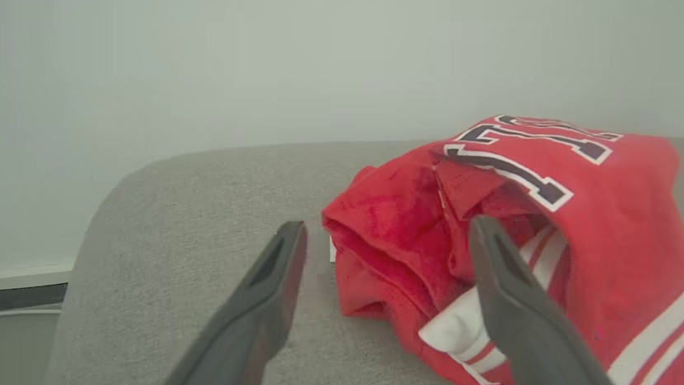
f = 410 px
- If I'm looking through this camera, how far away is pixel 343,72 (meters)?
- It's 0.579 m away.
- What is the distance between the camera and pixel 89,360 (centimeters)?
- Its depth is about 22.9 cm.
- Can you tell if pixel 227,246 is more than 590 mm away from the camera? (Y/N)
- N
